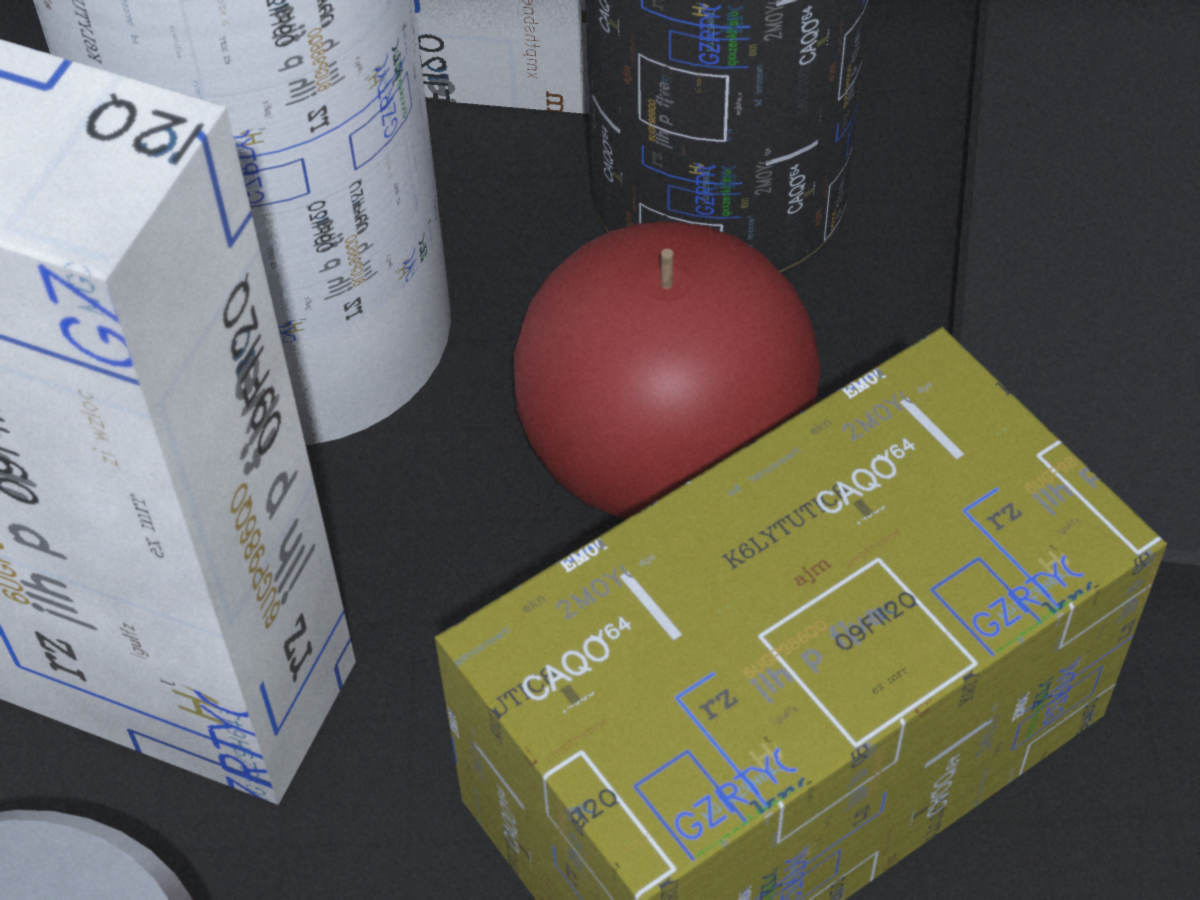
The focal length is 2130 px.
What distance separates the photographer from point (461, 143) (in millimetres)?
566

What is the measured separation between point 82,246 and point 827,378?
24.4 cm

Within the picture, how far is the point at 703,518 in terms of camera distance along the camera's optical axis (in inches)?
16.20

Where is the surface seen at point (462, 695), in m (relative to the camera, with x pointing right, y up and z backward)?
(-0.026, -0.047, -0.404)

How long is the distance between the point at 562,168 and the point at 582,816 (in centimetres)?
23.1

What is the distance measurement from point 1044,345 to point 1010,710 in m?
0.119

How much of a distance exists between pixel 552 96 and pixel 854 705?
0.235 metres

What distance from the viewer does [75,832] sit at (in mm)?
416

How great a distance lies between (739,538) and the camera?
409mm

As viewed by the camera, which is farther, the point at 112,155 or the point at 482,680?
the point at 482,680

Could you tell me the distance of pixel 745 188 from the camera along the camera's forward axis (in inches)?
19.81

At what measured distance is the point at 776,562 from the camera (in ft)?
1.330

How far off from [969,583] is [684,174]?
14.3cm

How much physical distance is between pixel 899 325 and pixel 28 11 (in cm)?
26.2

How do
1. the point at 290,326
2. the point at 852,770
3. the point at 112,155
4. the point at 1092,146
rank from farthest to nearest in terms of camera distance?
the point at 1092,146
the point at 290,326
the point at 852,770
the point at 112,155

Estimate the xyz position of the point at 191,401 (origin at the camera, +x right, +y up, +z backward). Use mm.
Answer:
(-68, 8, -353)

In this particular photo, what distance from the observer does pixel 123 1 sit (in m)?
0.395

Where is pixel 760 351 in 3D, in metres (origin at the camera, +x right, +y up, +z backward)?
(0.034, 0.021, -0.454)

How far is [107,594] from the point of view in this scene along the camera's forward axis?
0.403 metres

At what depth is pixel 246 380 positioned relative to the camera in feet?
1.218

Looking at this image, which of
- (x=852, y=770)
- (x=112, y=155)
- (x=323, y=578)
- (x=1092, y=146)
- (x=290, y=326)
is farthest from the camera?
(x=1092, y=146)

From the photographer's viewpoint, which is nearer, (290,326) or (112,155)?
(112,155)
